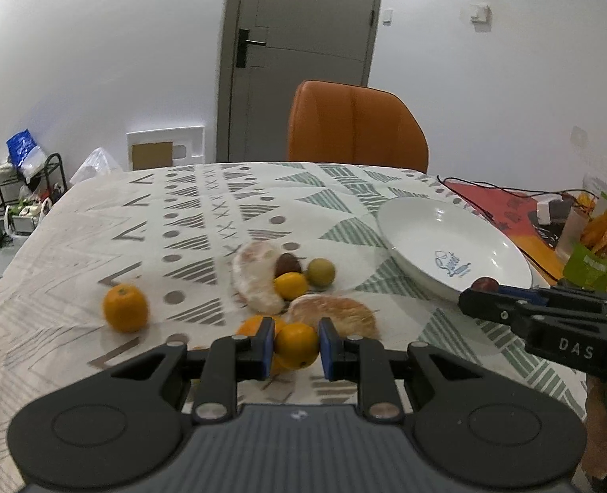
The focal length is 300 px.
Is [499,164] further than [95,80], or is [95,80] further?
[95,80]

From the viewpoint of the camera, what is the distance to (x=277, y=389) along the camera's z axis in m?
0.18

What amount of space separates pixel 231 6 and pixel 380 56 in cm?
90.3

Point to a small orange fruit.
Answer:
(296, 346)

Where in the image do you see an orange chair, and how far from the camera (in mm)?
[355,126], 828 mm

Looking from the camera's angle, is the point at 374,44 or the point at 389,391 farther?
the point at 374,44

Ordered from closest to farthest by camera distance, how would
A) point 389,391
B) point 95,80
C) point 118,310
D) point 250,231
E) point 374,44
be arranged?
point 389,391, point 118,310, point 250,231, point 95,80, point 374,44

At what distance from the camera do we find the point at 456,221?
0.38 m

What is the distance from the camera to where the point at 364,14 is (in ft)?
4.47

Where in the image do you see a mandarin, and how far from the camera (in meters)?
[126,308], 0.187 meters

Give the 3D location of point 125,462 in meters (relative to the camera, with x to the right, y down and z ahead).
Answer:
(-0.033, 0.040, 0.036)

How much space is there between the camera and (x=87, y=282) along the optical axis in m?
0.23

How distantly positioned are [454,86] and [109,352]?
1377 mm

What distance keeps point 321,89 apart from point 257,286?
693mm

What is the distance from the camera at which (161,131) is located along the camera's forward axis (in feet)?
4.70

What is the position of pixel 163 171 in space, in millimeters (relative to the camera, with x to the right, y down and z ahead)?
(-241, -131, 461)

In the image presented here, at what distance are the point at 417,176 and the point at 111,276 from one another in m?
0.57

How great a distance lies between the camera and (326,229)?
35.1cm

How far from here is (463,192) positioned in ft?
1.94

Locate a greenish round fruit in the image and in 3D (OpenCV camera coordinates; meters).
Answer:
[320,272], at (0.016, 0.024, 0.267)

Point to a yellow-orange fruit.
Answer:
[290, 285]

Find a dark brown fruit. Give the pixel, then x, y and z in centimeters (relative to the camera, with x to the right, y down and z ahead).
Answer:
[288,264], at (-1.4, 1.6, 26.7)

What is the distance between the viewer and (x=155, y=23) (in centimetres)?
108.3
